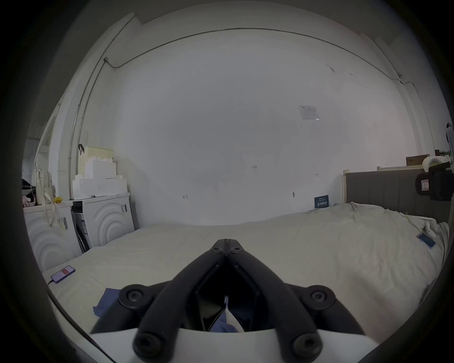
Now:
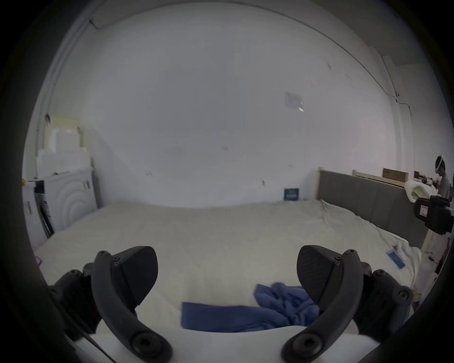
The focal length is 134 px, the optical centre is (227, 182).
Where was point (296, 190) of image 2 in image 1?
[326, 197]
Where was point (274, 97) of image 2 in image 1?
[290, 112]
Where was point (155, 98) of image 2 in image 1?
[184, 128]
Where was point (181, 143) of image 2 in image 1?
[212, 166]
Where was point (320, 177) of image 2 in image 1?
[346, 180]
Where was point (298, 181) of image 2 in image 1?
[326, 188]
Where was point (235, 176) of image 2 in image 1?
[266, 191]
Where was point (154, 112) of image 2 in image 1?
[184, 140]
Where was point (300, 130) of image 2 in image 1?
[320, 138]
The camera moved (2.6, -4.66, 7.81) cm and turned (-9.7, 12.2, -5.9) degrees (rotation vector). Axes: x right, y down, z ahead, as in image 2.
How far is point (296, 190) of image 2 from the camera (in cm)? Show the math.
Same point in image 1: (326, 197)
Lens distortion: too large to triangulate
Depth ≈ 121.7 cm
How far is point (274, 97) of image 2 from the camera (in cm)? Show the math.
Same point in image 1: (290, 112)
Lens distortion: too large to triangulate
Depth ≈ 102.3 cm
